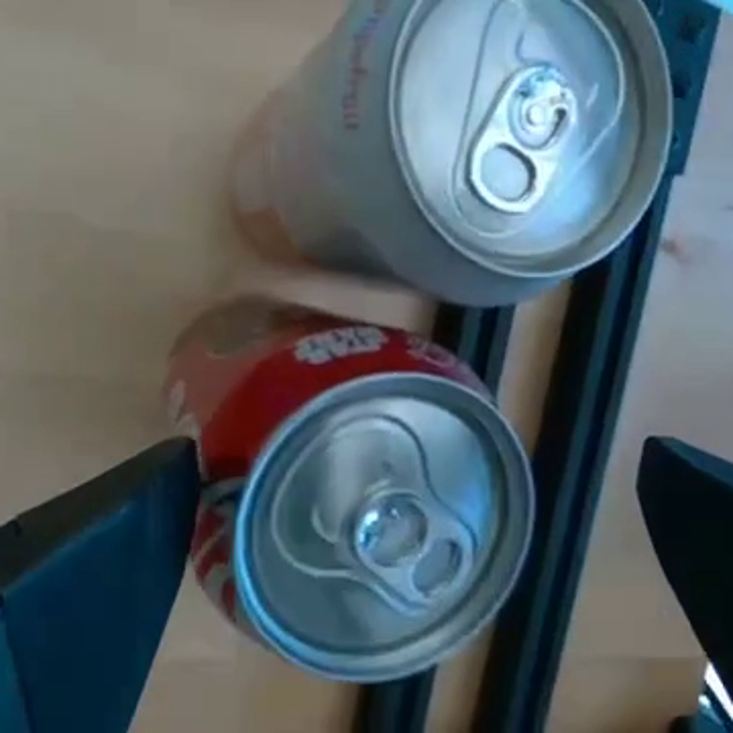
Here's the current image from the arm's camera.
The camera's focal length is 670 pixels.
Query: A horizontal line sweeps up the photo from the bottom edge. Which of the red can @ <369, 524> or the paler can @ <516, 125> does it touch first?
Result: the red can
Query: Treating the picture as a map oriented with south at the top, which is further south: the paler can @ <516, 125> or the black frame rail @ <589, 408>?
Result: the paler can
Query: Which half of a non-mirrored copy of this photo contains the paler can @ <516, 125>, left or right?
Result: right
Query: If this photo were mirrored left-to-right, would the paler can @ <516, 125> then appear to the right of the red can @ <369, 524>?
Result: no
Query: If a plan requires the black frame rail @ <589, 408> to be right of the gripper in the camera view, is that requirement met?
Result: yes
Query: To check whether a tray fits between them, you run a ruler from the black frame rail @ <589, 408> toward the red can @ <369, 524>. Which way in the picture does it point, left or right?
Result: left
